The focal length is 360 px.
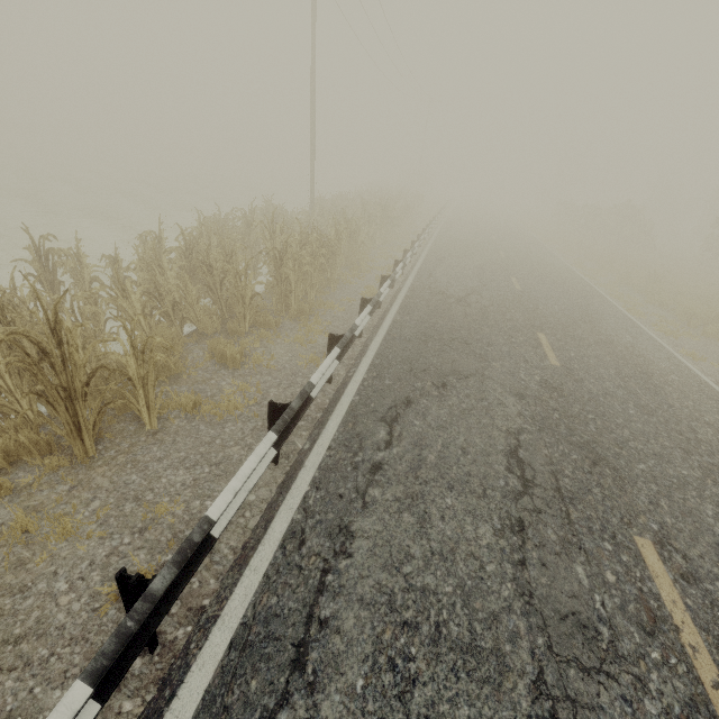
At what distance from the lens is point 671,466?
4.97 metres

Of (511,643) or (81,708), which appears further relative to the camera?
(511,643)

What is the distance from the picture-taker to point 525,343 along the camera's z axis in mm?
8172

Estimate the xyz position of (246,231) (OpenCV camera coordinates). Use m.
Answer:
(-3.68, -4.16, 11.73)

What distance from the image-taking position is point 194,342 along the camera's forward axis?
6.84 m

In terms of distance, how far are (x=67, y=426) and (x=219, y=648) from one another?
279 centimetres

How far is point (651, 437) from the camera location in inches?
218

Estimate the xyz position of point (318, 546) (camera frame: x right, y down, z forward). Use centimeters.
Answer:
(-38, 174, 335)

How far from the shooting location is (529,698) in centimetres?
250

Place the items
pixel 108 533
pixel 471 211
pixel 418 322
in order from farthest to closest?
pixel 471 211 → pixel 418 322 → pixel 108 533

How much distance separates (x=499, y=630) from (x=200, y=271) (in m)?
7.73

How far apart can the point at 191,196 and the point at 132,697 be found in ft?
98.5

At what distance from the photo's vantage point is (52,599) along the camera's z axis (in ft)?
9.37

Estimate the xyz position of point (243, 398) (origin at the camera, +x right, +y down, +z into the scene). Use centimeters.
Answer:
(-176, 59, 545)

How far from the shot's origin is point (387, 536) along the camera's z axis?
3496 mm

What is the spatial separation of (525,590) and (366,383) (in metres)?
3.51

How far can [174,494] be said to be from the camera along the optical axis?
3.83 metres

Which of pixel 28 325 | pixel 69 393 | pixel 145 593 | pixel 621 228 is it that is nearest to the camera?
pixel 145 593

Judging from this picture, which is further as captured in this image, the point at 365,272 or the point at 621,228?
the point at 621,228

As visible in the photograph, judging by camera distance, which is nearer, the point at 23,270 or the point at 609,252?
the point at 23,270

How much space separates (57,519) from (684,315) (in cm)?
1727

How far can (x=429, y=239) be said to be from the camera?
20.0 metres
